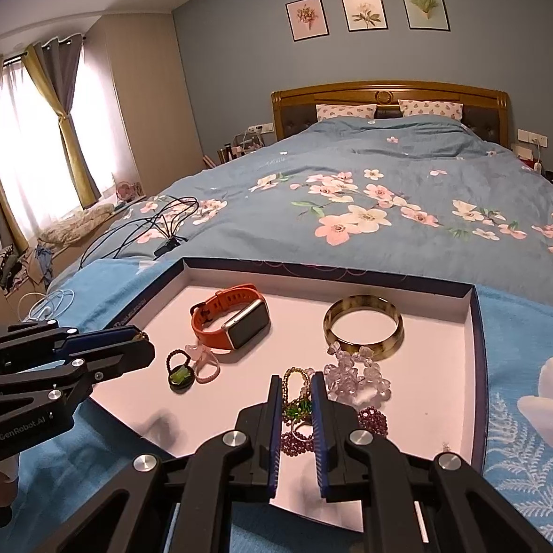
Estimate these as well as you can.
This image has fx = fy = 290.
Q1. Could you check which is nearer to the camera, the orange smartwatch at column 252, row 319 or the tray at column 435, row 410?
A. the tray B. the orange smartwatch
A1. A.

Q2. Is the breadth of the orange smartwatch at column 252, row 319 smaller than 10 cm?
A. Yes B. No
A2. A.

